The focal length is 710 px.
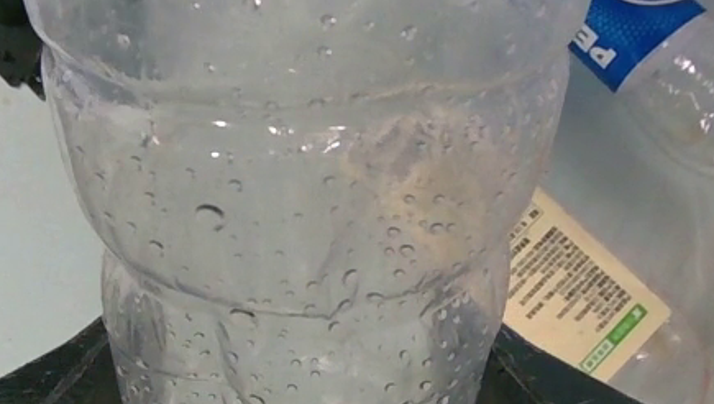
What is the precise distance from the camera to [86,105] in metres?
0.077

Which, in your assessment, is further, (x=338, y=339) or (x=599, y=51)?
(x=599, y=51)

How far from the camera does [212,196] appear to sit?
7.6 centimetres

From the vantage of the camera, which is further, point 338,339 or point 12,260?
point 12,260

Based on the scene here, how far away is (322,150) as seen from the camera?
74 millimetres

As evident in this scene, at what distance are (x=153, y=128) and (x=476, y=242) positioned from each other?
0.135 feet

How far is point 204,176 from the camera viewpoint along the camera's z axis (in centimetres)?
7.5

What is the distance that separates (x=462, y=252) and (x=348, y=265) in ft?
0.050

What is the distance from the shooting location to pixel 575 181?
0.389 m

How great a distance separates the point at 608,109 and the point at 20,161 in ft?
1.094

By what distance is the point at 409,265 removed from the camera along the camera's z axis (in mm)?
83

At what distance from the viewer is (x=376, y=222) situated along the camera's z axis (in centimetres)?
7.9

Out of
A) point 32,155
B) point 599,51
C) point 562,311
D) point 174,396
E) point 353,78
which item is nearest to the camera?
point 353,78

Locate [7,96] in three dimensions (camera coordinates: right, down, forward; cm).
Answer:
(-20.9, -6.3, 40.8)

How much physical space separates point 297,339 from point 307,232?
15mm

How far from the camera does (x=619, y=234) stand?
1.251ft

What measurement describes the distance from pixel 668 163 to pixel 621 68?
66 mm

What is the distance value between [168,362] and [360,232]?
34mm

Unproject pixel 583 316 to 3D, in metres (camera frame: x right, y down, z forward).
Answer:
(0.090, 0.046, 0.290)

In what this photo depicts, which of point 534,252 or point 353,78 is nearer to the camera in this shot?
point 353,78

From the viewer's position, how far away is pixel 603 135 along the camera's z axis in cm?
39.5

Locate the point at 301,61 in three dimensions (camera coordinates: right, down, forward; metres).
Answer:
(-0.006, -0.014, 0.070)

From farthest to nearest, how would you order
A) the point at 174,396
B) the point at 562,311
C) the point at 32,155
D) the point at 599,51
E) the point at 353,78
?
the point at 32,155 > the point at 599,51 > the point at 562,311 > the point at 174,396 > the point at 353,78
